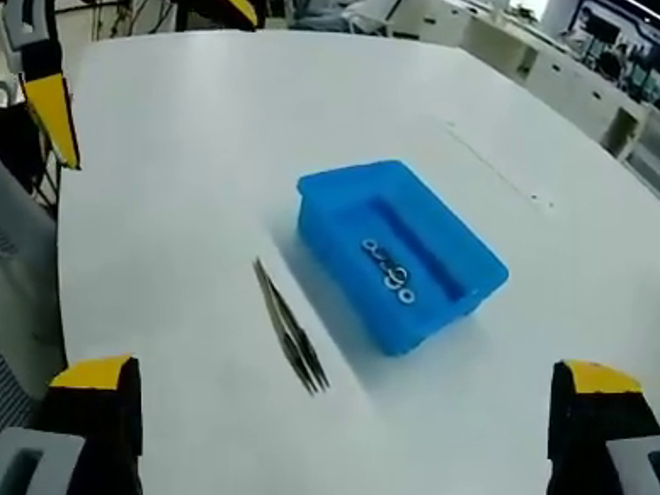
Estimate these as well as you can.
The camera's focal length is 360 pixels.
Operator: Work out how far the spot at pixel 295,26 is from the spot at pixel 279,279.
A. 218.7 cm B. 432.8 cm
Robot: A.
Operator: How far away from the viewer does the spot at pixel 221,196 sit?
A. 34.5 cm B. 52.4 cm C. 79.6 cm
Robot: A.
Operator: Does the spot at pixel 611,223 appear closer to the camera than the spot at pixel 279,279 in this picture?
A. Yes B. No
Robot: B.
Operator: What depth does the camera see the spot at pixel 203,480 at?
A. 11.5 cm B. 17.8 cm
Robot: B.
Operator: Is it the case that the spot at pixel 295,26 is closer to the camera than the spot at pixel 267,429?
A. No B. Yes
Robot: A.
Operator: What's the range from the camera to the spot at pixel 80,341?
A. 41.2 cm B. 21.3 cm
Robot: B.
Operator: How much distance lies between the spot at pixel 267,429 and the spot at pixel 203,480, point to point?
A. 11.1 cm B. 5.7 cm
Robot: B.
